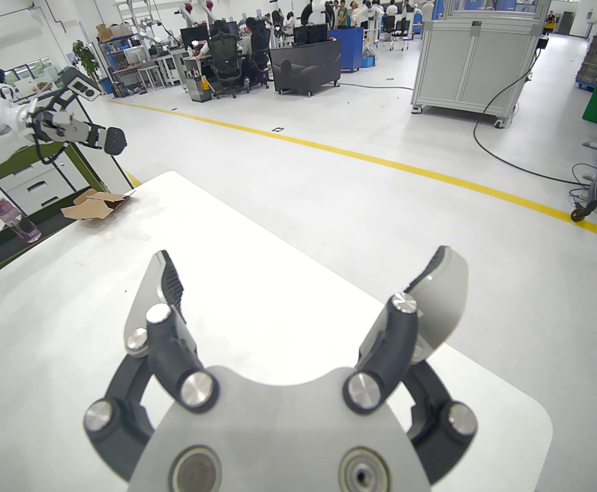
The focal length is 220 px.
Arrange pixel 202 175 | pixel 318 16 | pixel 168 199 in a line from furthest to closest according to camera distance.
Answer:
pixel 318 16
pixel 202 175
pixel 168 199

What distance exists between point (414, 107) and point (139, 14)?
4.386 meters

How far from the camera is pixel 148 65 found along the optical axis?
3.001 m

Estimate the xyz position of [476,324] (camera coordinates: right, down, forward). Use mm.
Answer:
(739, 370, 863)

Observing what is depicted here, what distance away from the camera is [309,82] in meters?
2.986

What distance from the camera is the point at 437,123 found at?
2.289 meters

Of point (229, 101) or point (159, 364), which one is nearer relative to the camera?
point (159, 364)

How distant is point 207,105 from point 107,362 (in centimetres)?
339.1

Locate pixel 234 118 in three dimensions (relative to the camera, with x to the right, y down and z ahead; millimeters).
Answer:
(-751, -1415, 2690)

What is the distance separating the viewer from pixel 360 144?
2.080 meters

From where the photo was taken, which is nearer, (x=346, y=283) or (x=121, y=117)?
(x=346, y=283)

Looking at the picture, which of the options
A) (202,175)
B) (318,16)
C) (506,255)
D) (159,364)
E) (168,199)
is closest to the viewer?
(159,364)

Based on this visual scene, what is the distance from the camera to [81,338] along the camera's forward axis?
0.361 m

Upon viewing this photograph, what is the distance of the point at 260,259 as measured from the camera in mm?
436

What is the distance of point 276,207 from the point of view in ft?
5.018

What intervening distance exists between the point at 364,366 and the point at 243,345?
309 millimetres

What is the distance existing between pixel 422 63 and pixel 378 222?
2110 mm

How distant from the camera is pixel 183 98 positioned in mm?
3150

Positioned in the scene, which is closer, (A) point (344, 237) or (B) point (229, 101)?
(A) point (344, 237)

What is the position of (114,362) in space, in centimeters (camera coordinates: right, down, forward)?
(-28.7, 20.4, 32.7)

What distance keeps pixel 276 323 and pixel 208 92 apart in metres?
3.403

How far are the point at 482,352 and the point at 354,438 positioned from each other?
3.568ft

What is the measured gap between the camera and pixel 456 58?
201.9 cm
